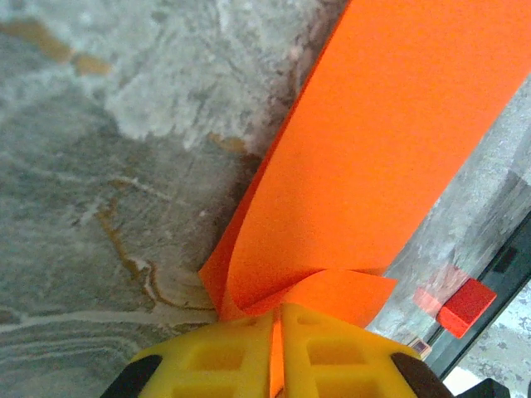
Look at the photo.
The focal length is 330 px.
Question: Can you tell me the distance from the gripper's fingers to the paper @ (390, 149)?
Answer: Around 5.8 cm.

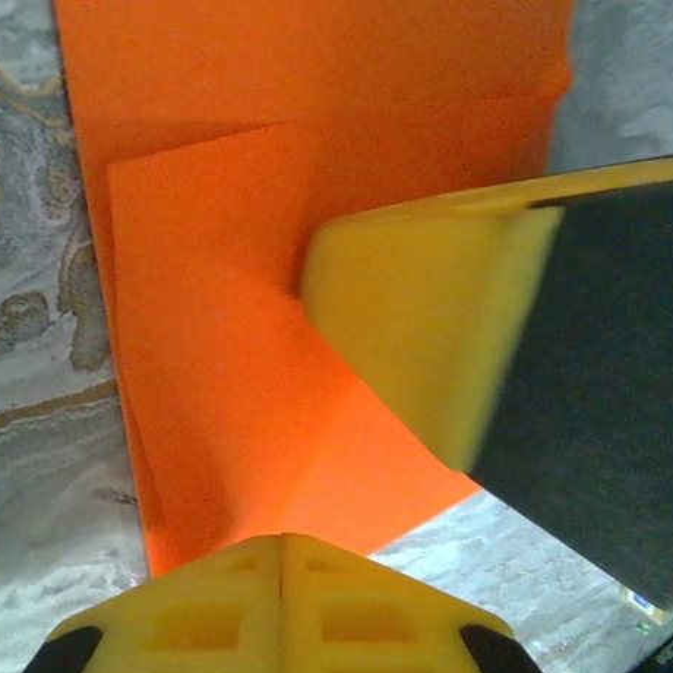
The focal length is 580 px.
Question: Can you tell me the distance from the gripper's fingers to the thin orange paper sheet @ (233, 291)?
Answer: Around 4.5 cm.

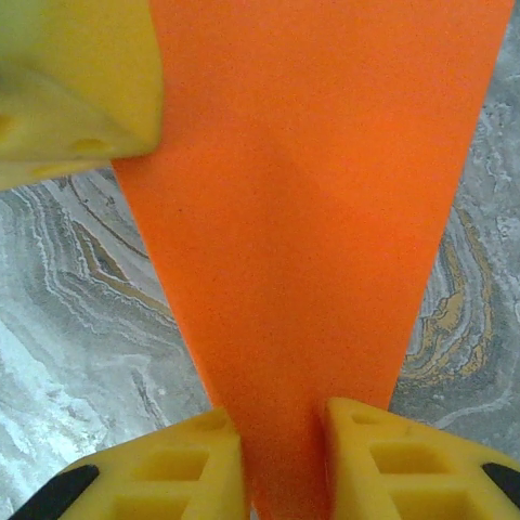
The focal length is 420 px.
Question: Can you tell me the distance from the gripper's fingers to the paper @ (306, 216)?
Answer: Around 4.6 cm.

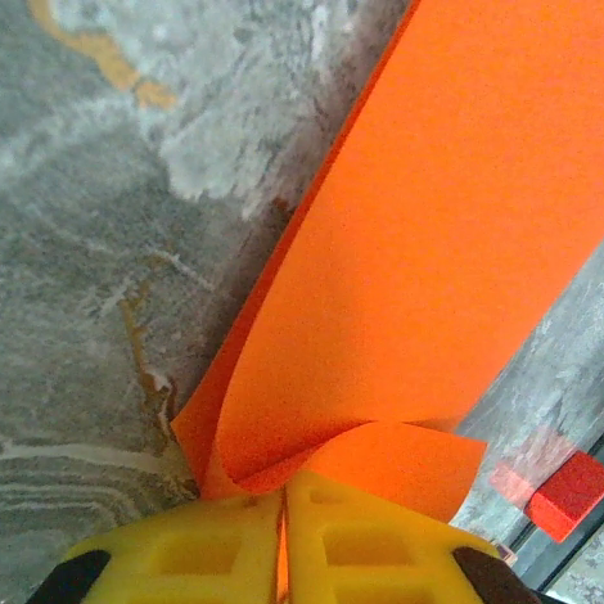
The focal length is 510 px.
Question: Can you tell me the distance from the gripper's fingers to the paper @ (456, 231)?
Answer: Around 5.7 cm.

